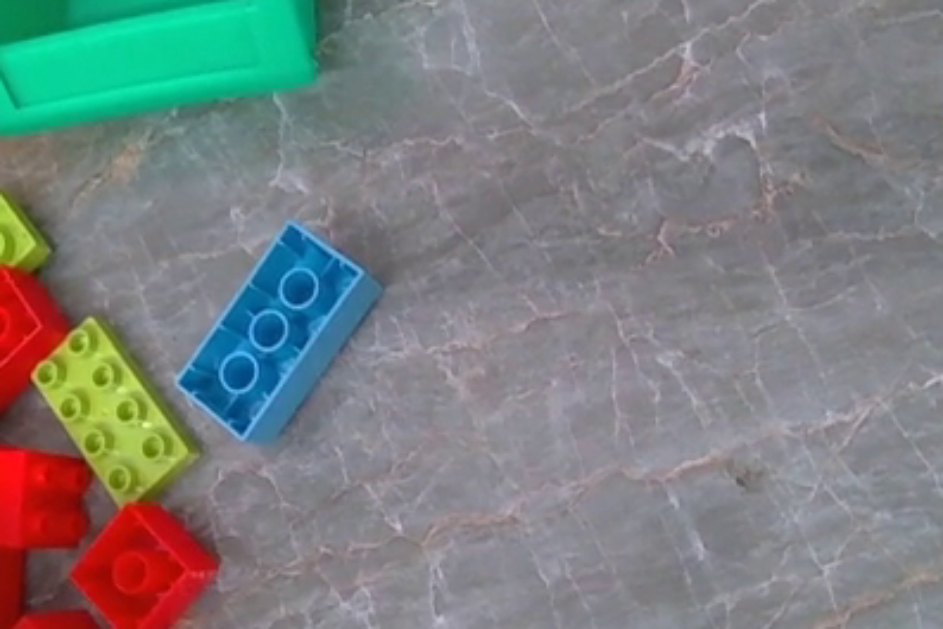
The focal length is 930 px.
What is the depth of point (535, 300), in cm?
28.7
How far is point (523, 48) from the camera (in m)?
0.299
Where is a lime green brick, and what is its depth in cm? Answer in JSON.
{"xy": [96, 390], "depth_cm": 31.8}
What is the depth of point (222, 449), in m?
0.311
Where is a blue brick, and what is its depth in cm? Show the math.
Location: (307, 295)
Edges: (217, 420), (338, 252)
Span in the image = sqrt((338 - 217)^2 + (420 - 252)^2) = 207 px
Real span ≈ 6.5 cm
Depth = focal length * real span / span in the image = 930 * 6.5 / 207 = 29.2 cm
